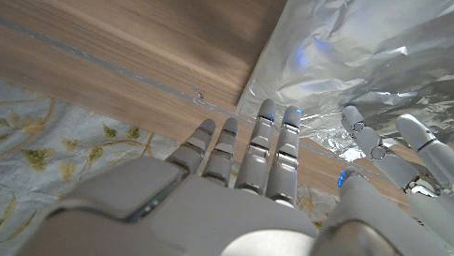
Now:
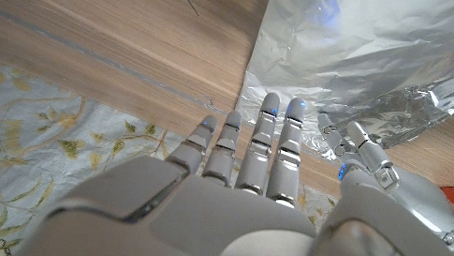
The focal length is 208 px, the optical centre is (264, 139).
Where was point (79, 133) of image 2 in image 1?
[47, 141]
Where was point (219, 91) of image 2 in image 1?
[212, 81]
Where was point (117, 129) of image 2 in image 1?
[94, 134]
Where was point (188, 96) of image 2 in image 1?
[173, 89]
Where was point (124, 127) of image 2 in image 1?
[102, 131]
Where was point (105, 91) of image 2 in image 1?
[75, 89]
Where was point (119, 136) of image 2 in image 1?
[97, 142]
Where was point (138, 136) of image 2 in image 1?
[119, 141]
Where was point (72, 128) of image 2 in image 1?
[39, 135]
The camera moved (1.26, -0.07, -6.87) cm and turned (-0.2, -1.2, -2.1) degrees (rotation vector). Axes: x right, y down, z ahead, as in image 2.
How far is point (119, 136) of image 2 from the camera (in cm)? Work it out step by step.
In image 1: (97, 142)
Lens distortion: small
Corrected for the turn = (97, 142) rotated by (0.2, 1.2, 2.1) degrees = (104, 135)
Disparity in x = 104 - 119 = -15 px
Pixels from centre = 104 - 264 = -160 px
Depth = (focal length × move right - pixels from centre × move ahead) / disparity = (208 × 1.26 - (-160) × (-6.87)) / (-15) = (262.08 - 1099.2) / (-15) = -837.12 / (-15) = 55.8 cm
